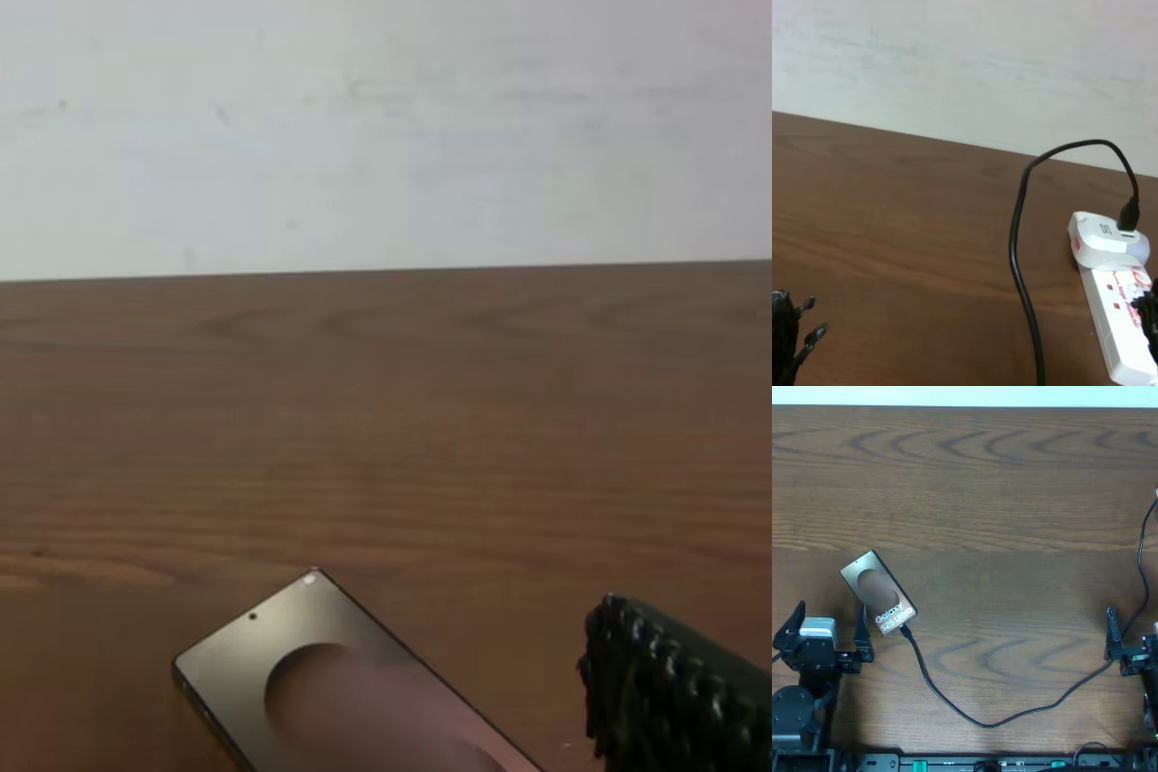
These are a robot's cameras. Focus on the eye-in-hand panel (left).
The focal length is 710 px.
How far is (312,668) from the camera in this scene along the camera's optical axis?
268 millimetres

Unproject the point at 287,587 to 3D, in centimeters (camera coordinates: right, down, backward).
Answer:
(-4.3, 8.6, -29.8)

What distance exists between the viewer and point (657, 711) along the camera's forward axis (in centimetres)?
9.1

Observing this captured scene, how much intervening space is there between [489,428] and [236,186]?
293 mm

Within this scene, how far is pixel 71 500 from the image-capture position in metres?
0.347

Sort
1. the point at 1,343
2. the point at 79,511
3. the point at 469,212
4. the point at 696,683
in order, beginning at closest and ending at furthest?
1. the point at 696,683
2. the point at 79,511
3. the point at 1,343
4. the point at 469,212

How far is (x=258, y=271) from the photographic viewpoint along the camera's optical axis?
607 mm

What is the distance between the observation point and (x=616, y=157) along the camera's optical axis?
614 mm

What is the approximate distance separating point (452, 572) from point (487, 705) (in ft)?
0.218

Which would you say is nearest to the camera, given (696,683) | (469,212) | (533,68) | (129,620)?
(696,683)

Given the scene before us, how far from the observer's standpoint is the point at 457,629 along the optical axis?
30.2 centimetres

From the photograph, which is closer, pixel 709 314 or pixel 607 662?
pixel 607 662

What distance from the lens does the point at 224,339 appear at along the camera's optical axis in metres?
0.504

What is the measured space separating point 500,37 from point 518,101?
4.9 centimetres

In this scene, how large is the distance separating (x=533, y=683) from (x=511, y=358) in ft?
0.842

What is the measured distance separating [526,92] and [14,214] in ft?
1.384

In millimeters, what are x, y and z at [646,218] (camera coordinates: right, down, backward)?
(219, -143, -648)

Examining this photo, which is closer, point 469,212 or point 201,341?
point 201,341

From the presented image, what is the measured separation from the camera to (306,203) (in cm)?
58.3

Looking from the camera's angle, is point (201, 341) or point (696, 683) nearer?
point (696, 683)

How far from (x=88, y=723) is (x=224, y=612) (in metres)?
0.070

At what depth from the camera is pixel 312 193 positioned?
580 millimetres

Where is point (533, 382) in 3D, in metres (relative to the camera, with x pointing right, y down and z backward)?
(0.092, -0.002, -0.477)
